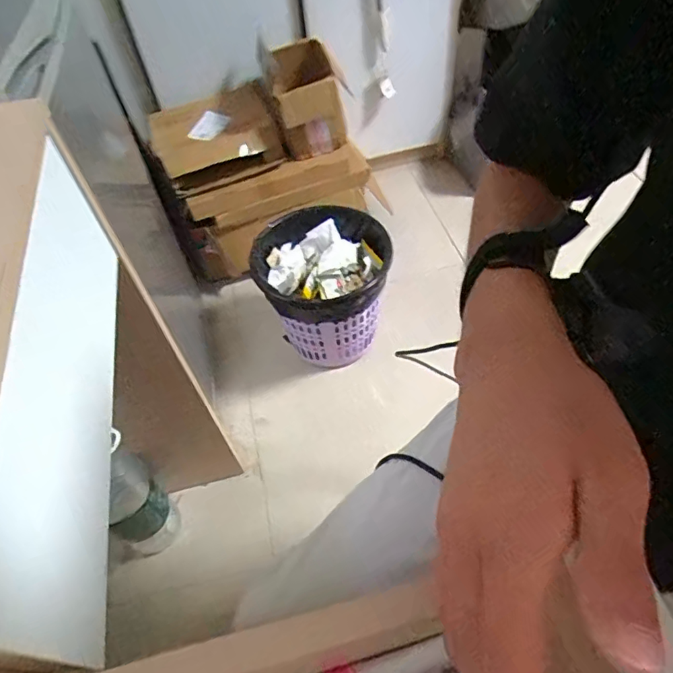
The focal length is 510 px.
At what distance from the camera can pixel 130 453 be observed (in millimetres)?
863

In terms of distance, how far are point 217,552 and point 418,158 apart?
50.18 inches

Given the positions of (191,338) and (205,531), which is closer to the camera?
(205,531)

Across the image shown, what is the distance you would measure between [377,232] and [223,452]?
563 millimetres

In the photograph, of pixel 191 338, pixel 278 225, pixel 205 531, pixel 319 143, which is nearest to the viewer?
pixel 205 531

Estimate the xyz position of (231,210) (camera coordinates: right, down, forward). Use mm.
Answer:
(-258, -309, 1249)

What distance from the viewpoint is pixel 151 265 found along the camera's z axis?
4.220 ft

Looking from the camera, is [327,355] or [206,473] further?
[327,355]

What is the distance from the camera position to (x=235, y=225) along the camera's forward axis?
4.214 ft

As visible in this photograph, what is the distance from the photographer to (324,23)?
122.5 centimetres

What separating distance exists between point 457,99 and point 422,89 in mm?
124

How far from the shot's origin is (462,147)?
64.57 inches

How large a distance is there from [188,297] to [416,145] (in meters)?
0.86

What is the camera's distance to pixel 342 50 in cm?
129.8

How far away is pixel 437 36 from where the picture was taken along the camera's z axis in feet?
4.51

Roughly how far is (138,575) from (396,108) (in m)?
1.34

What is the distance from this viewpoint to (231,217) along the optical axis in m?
1.26

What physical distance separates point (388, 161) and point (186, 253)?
2.356ft

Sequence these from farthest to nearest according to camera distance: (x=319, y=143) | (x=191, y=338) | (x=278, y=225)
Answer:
(x=191, y=338) → (x=319, y=143) → (x=278, y=225)

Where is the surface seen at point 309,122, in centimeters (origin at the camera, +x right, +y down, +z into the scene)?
(-6.4, -50.1, 119.8)

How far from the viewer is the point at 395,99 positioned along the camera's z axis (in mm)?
1466

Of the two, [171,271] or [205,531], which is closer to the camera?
[205,531]

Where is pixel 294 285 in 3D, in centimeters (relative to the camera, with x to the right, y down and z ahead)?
(-9.0, -10.9, 109.1)
